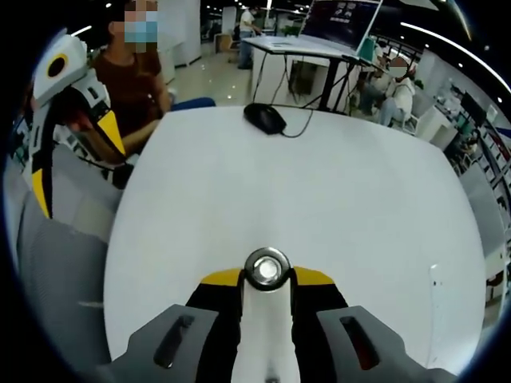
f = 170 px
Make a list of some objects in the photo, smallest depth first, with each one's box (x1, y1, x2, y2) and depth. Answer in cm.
white desk: [105, 107, 485, 373], 24.7 cm
black computer mouse: [244, 103, 287, 135], 32.4 cm

